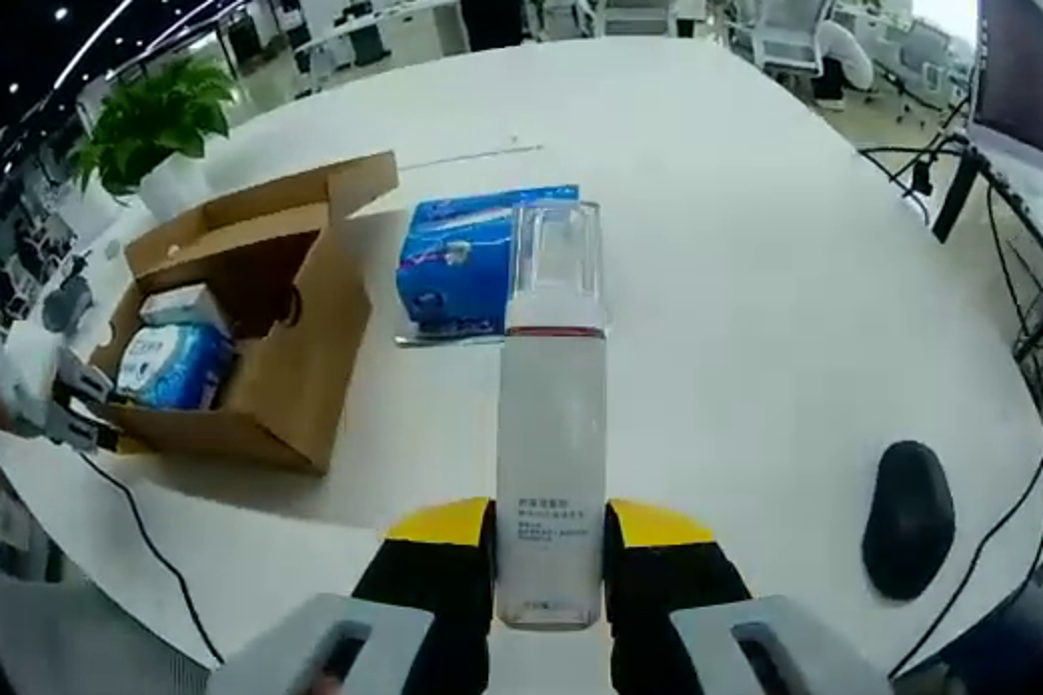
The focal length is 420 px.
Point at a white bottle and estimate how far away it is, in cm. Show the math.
Pixel: (551, 445)
Opposite edges: (499, 415), (605, 415)
Size in the image = 605 − 499 = 106 px
Physical size ≈ 2.5 cm
Distance = focal length × physical size / size in the image = 420 × 2.5 / 106 = 9.9 cm
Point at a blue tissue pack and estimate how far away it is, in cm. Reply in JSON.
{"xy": [457, 249], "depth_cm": 27.2}
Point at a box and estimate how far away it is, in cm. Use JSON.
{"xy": [261, 245], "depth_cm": 27.7}
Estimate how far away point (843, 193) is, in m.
0.373
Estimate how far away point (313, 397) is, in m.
0.237
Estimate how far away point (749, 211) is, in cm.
36.3
